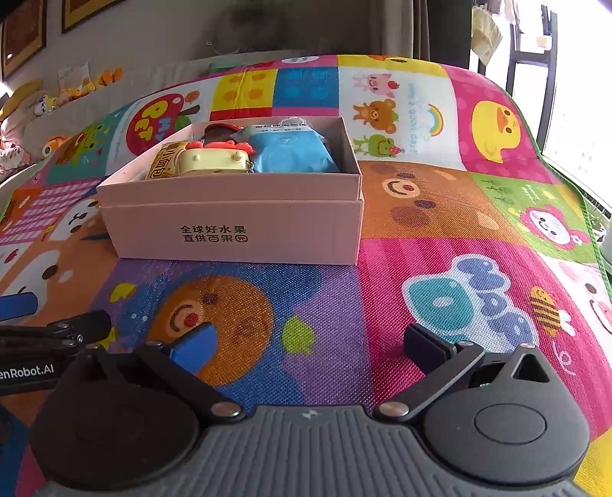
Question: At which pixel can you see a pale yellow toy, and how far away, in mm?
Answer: 212,163, 177mm

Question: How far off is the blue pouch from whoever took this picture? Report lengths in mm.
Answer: 204

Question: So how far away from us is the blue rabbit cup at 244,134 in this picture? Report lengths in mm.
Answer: Not in frame.

